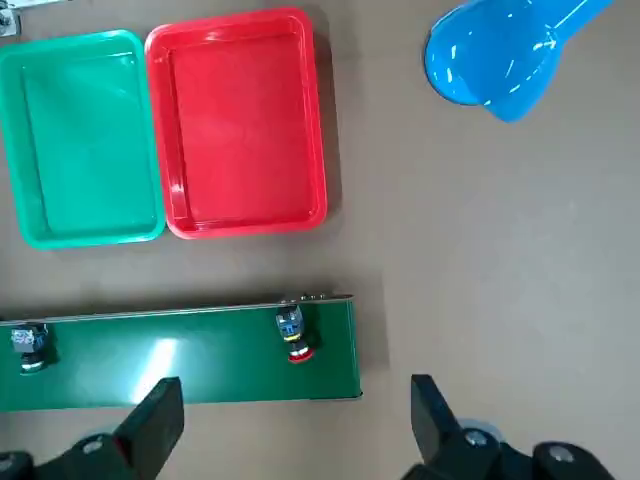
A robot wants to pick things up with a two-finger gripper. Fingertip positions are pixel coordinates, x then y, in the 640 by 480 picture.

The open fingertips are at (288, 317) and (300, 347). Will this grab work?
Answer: No

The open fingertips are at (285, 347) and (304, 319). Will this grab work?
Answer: No

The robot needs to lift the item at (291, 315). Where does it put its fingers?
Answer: [[278, 336], [312, 330]]

